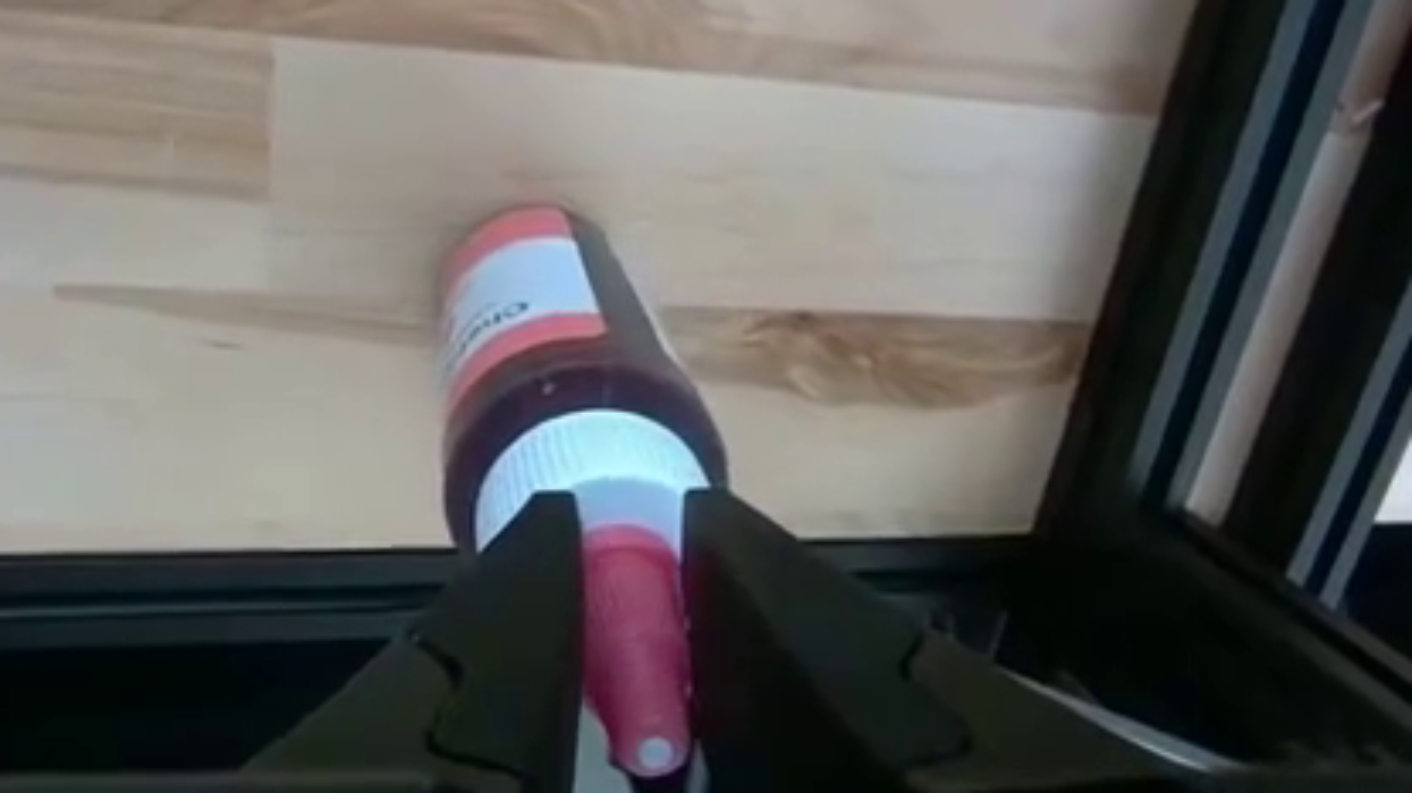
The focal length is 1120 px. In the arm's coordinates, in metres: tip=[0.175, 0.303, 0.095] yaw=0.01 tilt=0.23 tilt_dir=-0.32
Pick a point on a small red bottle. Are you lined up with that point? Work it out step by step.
Small red bottle: pixel (529, 372)
Going straight down, the gripper lands at: (622, 488)
Offset right in the image ≈ -0.007 m
Offset up in the image ≈ 0.006 m
Image right, in the arm's axes = (cos(yaw), sin(yaw)) = (cos(0.01), sin(0.01)) = (1.000, 0.010)
Image up, in the arm's axes = (-sin(yaw), cos(yaw)) = (-0.010, 1.000)
Move = offset right * image right + offset up * image up = -0.007 * (1.000, 0.010) + 0.006 * (-0.010, 1.000) = (-0.007, 0.006) m
New position = tip + move = (0.175, 0.303) + (-0.007, 0.006) = (0.168, 0.309) m
Distance to move = sqrt((-0.007)^2 + 0.006^2) = 0.009 m
Lined up (within 0.02 m)? 0.009 < 0.02, so yes
